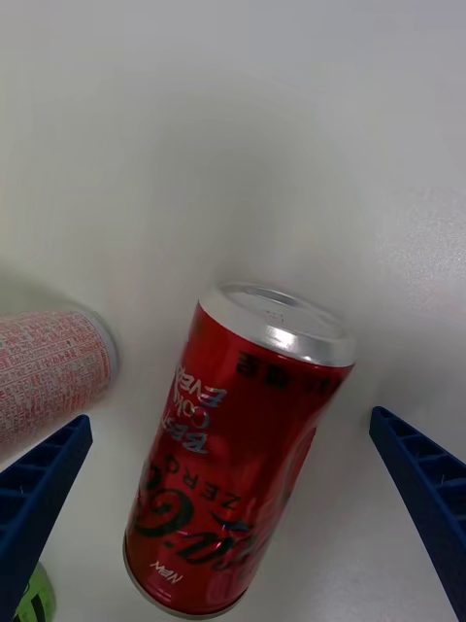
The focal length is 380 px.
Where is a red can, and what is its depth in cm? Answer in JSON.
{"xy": [238, 458], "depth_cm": 10.5}
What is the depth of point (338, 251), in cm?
13.7
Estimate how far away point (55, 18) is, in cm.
15.9
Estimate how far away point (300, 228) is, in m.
0.140
